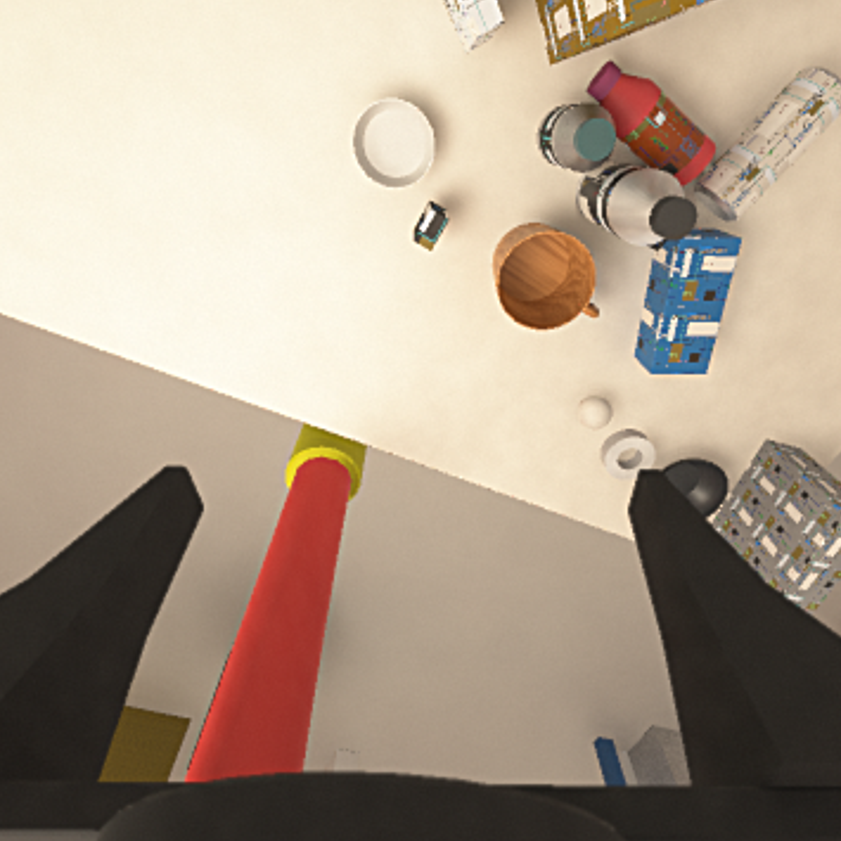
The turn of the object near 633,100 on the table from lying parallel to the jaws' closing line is 36°.
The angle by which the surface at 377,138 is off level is 2°.
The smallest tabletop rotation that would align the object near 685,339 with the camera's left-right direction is 90°.
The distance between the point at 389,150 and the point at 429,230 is 9.3 centimeters.
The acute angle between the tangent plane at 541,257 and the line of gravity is 90°.
